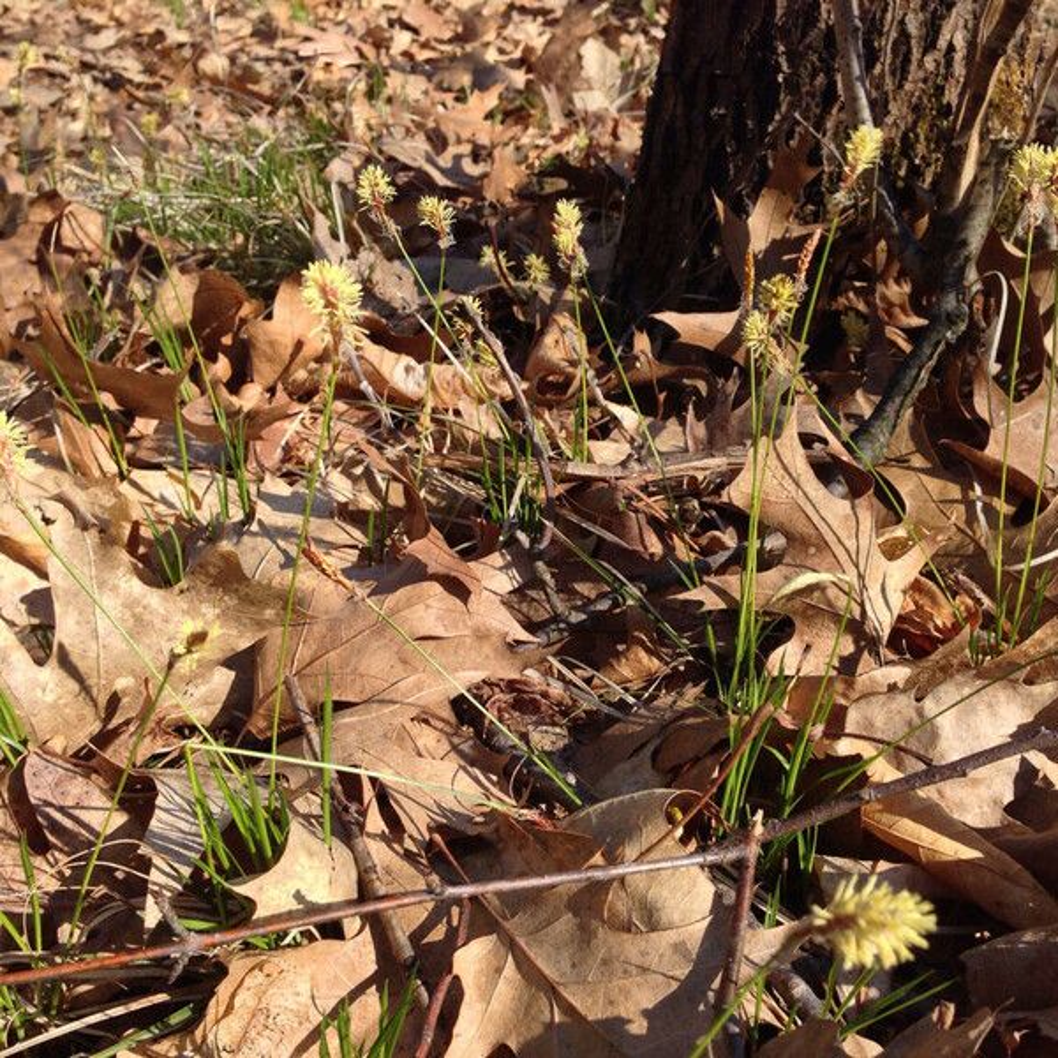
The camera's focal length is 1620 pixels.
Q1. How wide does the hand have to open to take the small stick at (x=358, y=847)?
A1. 5 millimetres

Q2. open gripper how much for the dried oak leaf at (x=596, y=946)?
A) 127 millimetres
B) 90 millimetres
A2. B)

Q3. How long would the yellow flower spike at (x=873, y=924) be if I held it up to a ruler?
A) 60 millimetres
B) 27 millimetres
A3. B)

